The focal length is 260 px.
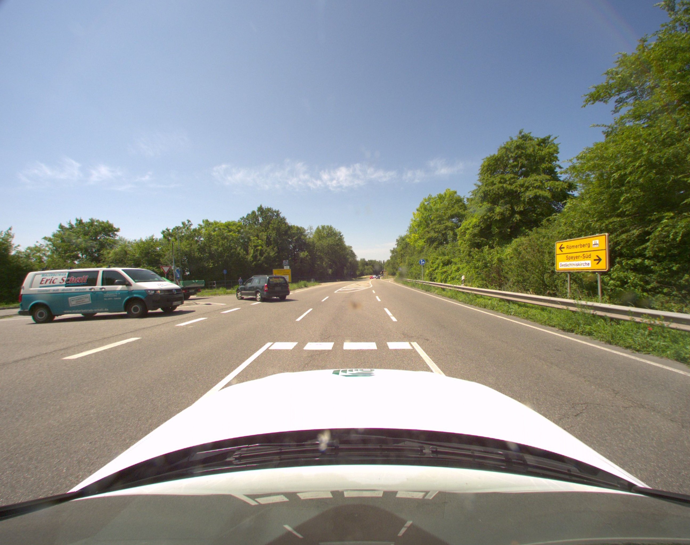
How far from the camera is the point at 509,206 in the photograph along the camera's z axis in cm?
1601

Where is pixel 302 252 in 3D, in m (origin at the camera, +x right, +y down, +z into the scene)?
(-9.78, -4.57, 59.13)

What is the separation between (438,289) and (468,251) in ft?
14.4

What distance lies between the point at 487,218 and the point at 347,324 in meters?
14.4

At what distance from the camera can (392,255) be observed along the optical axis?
66.3 metres

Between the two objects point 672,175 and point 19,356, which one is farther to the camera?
point 672,175

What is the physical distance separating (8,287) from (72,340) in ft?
105

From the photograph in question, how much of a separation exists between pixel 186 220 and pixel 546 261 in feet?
147

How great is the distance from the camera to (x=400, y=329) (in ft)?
22.4

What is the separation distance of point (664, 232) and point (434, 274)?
19.2 metres

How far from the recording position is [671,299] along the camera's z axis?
6812mm

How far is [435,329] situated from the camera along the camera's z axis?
21.8ft

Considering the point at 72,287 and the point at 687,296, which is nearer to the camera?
the point at 687,296

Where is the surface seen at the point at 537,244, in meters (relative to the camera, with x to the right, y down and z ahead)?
(8.75, -1.25, 11.56)

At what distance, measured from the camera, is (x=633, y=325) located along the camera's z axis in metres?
5.33

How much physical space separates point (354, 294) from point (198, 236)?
2841 centimetres

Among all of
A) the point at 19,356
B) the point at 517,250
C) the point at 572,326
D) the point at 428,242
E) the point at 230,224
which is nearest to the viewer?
the point at 19,356

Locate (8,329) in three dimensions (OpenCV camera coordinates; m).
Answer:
(-10.85, 1.82, 8.55)

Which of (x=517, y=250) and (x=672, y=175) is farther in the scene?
(x=517, y=250)

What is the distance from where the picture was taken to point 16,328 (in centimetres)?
863

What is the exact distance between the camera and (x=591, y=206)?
29.5 feet

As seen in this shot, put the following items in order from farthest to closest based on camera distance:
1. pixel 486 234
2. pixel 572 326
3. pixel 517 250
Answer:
pixel 486 234 > pixel 517 250 > pixel 572 326

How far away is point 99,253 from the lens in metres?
33.8
